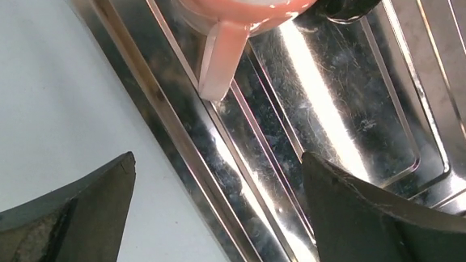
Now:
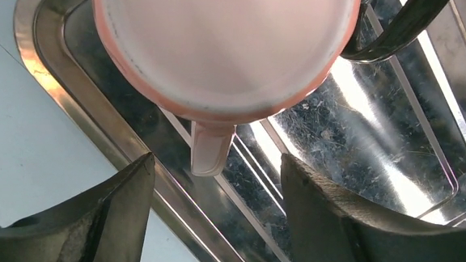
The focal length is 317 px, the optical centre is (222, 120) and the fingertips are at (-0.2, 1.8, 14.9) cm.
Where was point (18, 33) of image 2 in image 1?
out of view
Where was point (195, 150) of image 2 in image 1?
[209, 61]
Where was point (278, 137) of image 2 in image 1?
[271, 91]
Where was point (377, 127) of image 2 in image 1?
[354, 93]
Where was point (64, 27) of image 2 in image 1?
out of view
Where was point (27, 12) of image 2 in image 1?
out of view
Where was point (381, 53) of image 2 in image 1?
[357, 13]
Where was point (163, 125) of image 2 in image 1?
[175, 66]
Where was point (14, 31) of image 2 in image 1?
out of view
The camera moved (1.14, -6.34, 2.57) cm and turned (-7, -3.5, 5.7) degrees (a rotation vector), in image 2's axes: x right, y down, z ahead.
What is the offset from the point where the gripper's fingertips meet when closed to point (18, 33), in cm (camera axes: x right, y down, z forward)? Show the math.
Match in image 1: out of view, so can't triangulate
Depth ≈ 16.0 cm
Right of the camera ≈ -10.5 cm
Down from the camera ≈ -4.4 cm
From the fingertips = (right, down, depth) - fingertips = (-10.5, -4.4, 16.0) - (-0.2, 1.8, 14.9) = (-10.3, -6.2, 1.1) cm
Between the fingers? no
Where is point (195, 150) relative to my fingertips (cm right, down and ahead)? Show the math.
Match in image 1: (209, 61)
Lens distortion: small
With the camera's turn undone = (209, 61) rotated by (7, 3.5, -5.7) degrees = (220, 21)
Parallax in y = 21 - 150 = -129 px
Pixels from centre = 21 - 120 = -99 px
Depth = (focal length × move down - pixels from centre × move ahead) / parallax = (317 × (-6.34) - (-99) × 2.57) / (-129) = (-2009.78 - (-254.43)) / (-129) = -1755.35 / (-129) = 13.6 cm
Right of the camera = (x - centre x) × depth / focal length = (195 - 222) × 13.6 / 317 = -1.2 cm
Down from the camera = (y - centre y) × depth / focal length = (150 - 120) × 13.6 / 317 = 1.3 cm
From the fingertips = (right, down, depth) - fingertips = (-1.2, 1.3, 13.6) - (-0.2, 1.8, 14.9) = (-1.0, -0.5, -1.3) cm
Between the fingers? maybe
